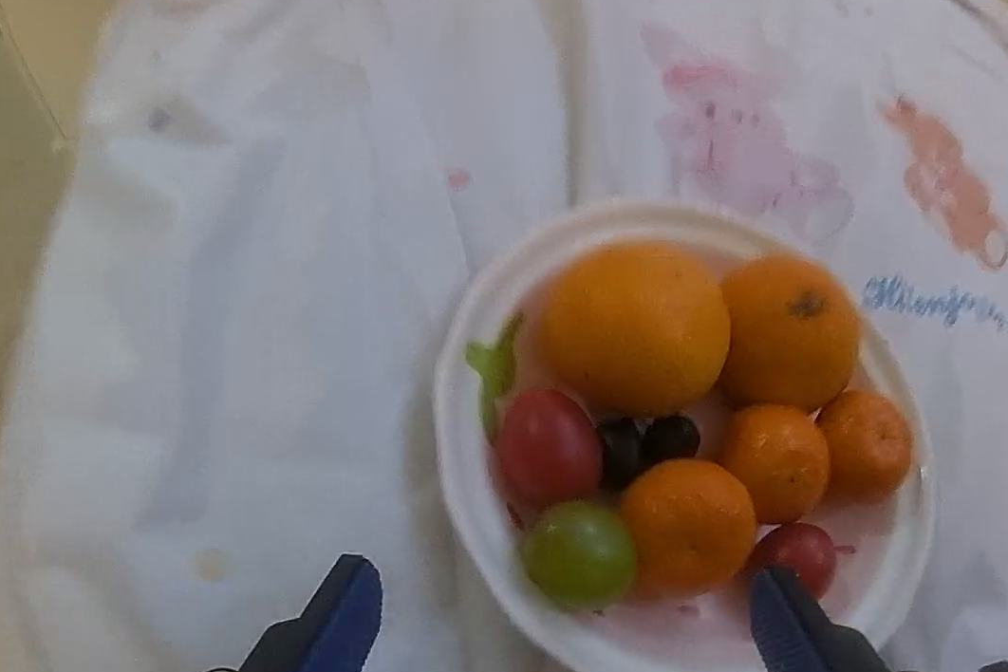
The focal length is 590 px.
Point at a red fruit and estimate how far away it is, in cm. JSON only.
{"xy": [547, 441], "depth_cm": 17.6}
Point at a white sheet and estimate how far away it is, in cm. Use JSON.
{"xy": [399, 34], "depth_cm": 23.8}
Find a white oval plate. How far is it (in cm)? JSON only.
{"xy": [683, 660], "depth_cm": 17.5}
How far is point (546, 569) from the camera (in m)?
0.16
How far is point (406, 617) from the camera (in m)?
0.17
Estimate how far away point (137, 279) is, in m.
0.16
